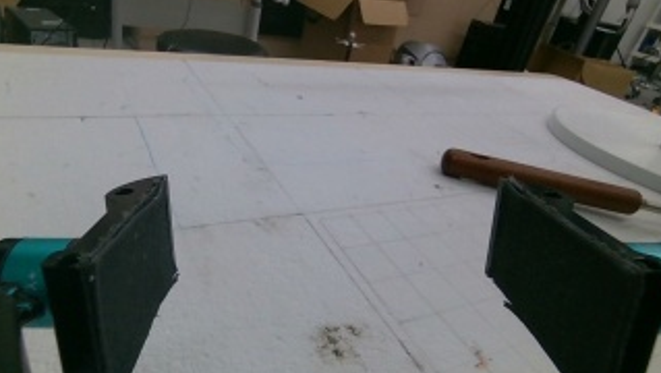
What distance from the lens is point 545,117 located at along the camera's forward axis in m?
0.501

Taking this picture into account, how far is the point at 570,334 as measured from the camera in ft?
0.267

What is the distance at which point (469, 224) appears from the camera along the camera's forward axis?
265 millimetres

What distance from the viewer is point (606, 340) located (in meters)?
0.073

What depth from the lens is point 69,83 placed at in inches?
12.35

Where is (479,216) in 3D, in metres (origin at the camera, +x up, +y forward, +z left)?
(-0.018, 0.277, -0.088)

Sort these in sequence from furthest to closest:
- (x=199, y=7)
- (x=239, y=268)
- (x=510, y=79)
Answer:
(x=199, y=7), (x=510, y=79), (x=239, y=268)

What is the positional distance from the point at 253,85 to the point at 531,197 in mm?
333

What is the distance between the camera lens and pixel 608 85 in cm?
271.0

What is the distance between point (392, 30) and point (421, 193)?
2188 mm

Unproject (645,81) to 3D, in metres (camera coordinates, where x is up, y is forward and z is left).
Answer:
(0.880, 4.004, -2.625)

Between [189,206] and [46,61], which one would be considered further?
[46,61]

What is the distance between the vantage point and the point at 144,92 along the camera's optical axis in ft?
1.085

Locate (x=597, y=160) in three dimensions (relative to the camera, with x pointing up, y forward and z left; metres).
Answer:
(0.022, 0.402, -0.225)

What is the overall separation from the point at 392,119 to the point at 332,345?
0.261 meters

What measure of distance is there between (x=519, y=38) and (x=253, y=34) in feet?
3.615

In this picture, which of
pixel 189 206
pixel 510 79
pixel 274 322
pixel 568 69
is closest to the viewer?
pixel 274 322

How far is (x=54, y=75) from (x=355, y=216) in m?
0.256

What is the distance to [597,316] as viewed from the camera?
7.5 centimetres

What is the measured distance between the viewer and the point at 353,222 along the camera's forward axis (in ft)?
0.789

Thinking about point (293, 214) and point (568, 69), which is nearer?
point (293, 214)

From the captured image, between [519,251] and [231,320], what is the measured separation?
10.8 centimetres

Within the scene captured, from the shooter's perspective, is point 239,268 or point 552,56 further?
point 552,56
